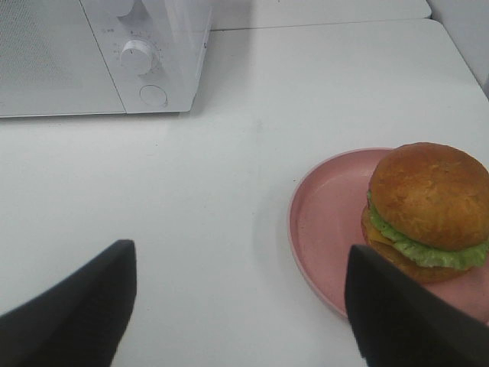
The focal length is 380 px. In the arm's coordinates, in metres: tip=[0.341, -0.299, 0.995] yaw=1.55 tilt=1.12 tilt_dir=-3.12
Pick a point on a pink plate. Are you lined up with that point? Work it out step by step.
Pink plate: at (299, 229)
Going straight down, the gripper lands: below the image
Error right in the image ≈ 0.043 m
Error up in the image ≈ 0.163 m
Image right, in the arm's axes = (cos(yaw), sin(yaw)) = (cos(1.55), sin(1.55)) = (0.021, 1.000)
Image up, in the arm's axes = (-sin(yaw), cos(yaw)) = (-1.000, 0.021)
Move = error right * image right + error up * image up = 0.043 * (0.021, 1.000) + 0.163 * (-1.000, 0.021) = (-0.162, 0.046) m
Target = tip + move = (0.341, -0.299) + (-0.162, 0.046) = (0.179, -0.253) m
Distance to move = sqrt((-0.162)^2 + 0.046^2) = 0.168 m
Lined up (within 0.02 m)? 0.168 >= 0.02, so no
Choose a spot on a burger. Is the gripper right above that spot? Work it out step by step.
Burger: at (428, 210)
Going straight down, the gripper lands: below the image
Error right in the image ≈ 0.135 m
Error up in the image ≈ 0.120 m
Image right, in the arm's axes = (cos(yaw), sin(yaw)) = (cos(1.55), sin(1.55)) = (0.021, 1.000)
Image up, in the arm's axes = (-sin(yaw), cos(yaw)) = (-1.000, 0.021)
Move = error right * image right + error up * image up = 0.135 * (0.021, 1.000) + 0.120 * (-1.000, 0.021) = (-0.117, 0.138) m
Target = tip + move = (0.341, -0.299) + (-0.117, 0.138) = (0.224, -0.161) m
Distance to move = sqrt((-0.117)^2 + 0.138^2) = 0.181 m
Lined up (within 0.02 m)? 0.181 >= 0.02, so no
